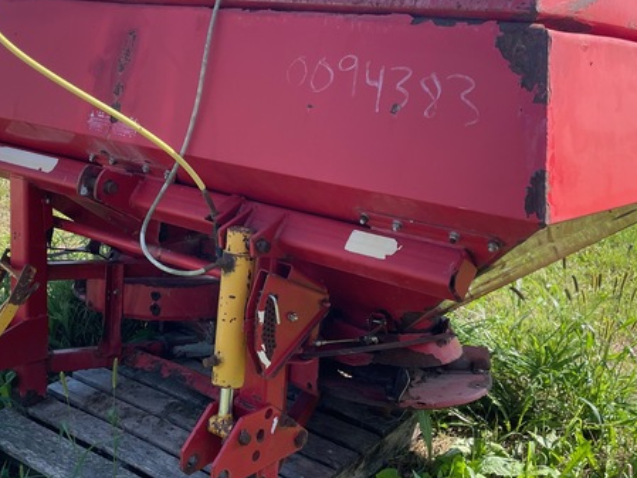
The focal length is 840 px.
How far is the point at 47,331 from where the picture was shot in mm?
3084

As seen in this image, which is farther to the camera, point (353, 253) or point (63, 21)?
point (63, 21)

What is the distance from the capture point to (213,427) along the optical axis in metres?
2.29

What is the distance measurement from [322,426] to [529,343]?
43.3 inches

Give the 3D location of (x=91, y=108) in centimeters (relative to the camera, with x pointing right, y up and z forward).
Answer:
(-66, 38, 244)

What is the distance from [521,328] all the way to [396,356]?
128 cm

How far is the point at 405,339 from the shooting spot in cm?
263

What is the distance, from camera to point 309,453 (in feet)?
9.51

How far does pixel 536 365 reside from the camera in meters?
3.52

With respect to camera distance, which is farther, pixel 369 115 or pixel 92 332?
pixel 92 332

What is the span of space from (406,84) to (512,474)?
1.66 m

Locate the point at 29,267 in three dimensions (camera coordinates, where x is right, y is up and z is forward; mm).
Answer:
(-1021, -100, 2912)

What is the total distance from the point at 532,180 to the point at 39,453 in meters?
1.93

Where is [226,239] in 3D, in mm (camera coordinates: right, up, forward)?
(-248, 0, 2246)

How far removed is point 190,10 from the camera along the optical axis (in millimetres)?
2304

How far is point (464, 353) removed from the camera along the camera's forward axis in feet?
10.2

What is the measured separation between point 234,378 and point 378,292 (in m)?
0.49

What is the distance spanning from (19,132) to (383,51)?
4.49 ft

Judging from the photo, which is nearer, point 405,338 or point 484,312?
point 405,338

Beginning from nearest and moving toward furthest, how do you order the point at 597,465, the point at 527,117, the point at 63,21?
the point at 527,117, the point at 63,21, the point at 597,465

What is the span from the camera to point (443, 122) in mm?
1870

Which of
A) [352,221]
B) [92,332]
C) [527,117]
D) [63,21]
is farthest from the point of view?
[92,332]

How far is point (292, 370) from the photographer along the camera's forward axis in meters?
2.89
